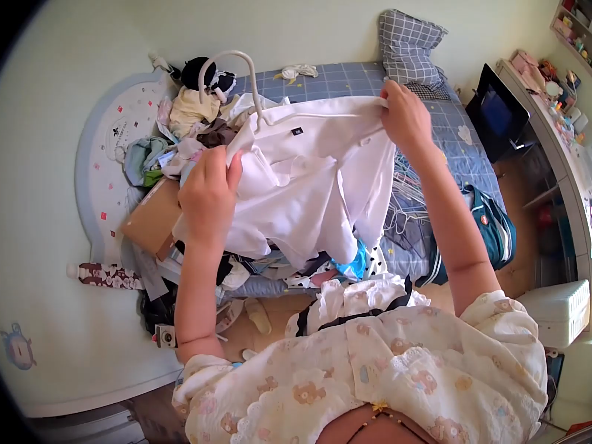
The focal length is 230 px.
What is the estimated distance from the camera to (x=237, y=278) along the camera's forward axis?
1.00m

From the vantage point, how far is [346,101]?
289 millimetres

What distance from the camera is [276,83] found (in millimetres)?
1385

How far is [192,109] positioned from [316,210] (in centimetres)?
124.7

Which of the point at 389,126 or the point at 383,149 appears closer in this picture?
the point at 389,126

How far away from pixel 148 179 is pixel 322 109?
113.4cm

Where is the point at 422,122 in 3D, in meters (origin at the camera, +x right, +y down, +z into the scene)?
(0.181, -0.146, 0.272)

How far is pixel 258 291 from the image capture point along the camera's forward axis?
1.03m

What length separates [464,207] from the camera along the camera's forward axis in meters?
0.28

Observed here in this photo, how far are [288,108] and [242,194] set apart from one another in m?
0.13

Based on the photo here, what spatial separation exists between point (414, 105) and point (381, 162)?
7.26 inches

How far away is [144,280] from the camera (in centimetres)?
97.3

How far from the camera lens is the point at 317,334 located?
1.122 feet

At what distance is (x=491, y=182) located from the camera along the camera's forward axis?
37.74 inches

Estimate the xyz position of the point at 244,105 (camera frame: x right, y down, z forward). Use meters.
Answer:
(-0.335, -0.724, 1.271)

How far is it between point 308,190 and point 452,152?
1101 millimetres

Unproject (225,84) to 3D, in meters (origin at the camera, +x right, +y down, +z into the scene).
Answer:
(-0.517, -0.973, 1.349)

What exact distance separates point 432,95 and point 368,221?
3.872ft

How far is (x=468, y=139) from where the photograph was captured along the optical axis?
1.07 meters
